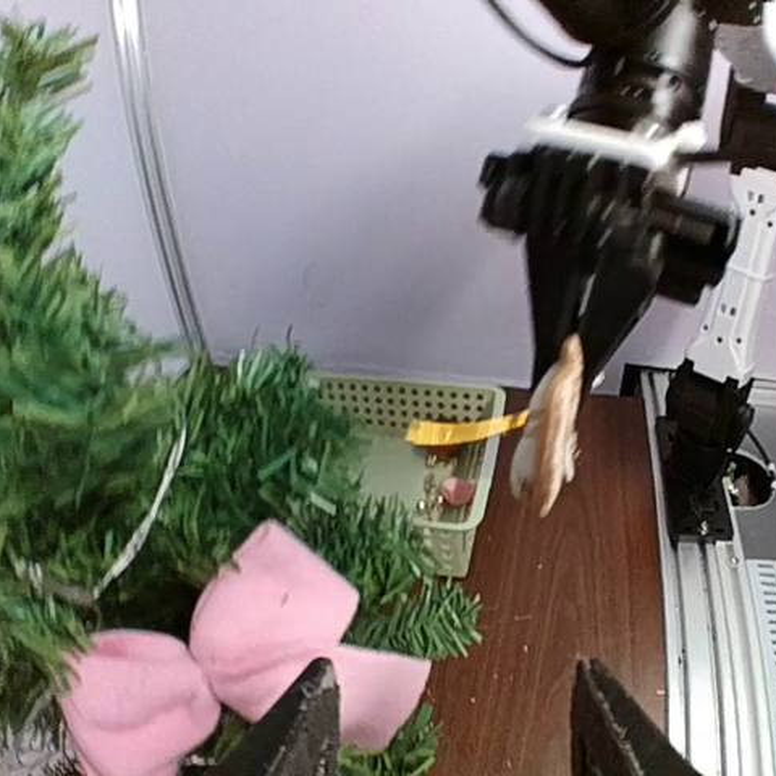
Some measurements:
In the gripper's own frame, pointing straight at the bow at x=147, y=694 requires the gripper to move down.
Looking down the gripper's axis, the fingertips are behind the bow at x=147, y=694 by 1.2 centimeters.
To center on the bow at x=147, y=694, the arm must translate left.
